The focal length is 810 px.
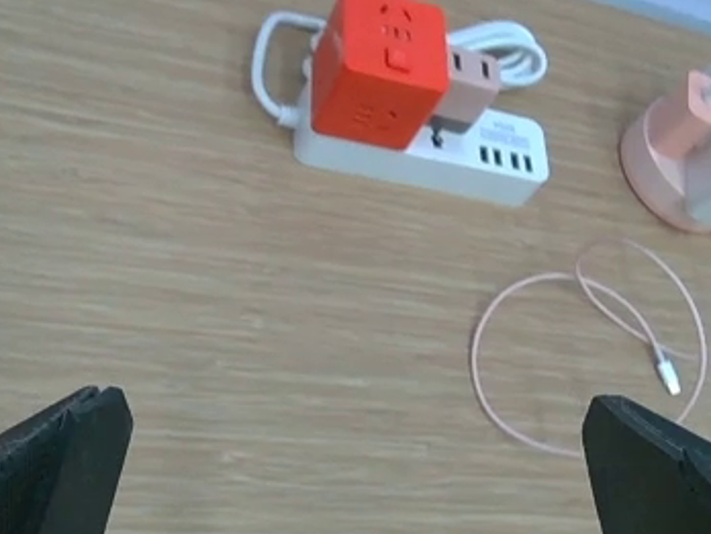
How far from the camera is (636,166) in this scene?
1.845 ft

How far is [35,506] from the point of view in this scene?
111 mm

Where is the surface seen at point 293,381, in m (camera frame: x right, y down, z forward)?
(-0.032, 0.060, 0.414)

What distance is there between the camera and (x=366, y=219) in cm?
47.8

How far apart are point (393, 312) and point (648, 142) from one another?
0.23 m

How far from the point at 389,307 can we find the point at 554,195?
0.526 ft

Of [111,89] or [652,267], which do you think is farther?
[652,267]

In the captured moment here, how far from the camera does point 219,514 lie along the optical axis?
0.37 metres

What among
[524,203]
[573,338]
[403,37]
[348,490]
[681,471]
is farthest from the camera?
[524,203]

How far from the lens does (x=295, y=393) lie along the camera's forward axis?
41.2cm

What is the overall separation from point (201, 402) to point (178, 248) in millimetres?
85

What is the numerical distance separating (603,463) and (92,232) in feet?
1.09

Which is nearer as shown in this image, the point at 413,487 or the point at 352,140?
the point at 413,487

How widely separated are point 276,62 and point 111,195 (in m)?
0.14

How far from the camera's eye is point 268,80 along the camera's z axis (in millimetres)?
501

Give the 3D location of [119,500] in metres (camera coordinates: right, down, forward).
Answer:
(-0.107, 0.105, 0.358)

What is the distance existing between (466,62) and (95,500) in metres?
0.38

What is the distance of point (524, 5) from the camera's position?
62.3cm

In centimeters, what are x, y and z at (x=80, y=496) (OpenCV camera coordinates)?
(-4.4, 3.7, 12.8)

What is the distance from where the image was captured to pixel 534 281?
1.643ft

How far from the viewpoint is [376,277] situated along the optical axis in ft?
1.51

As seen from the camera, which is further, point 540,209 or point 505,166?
point 540,209

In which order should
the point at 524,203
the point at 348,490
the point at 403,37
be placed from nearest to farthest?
the point at 348,490, the point at 403,37, the point at 524,203
